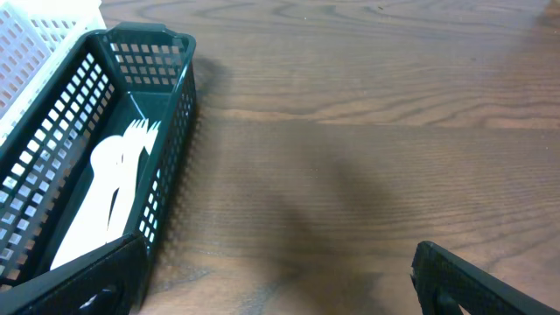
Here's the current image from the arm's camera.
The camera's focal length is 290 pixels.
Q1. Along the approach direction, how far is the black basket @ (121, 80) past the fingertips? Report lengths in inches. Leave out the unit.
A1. 11.6

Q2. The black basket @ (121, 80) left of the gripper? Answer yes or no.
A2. Yes

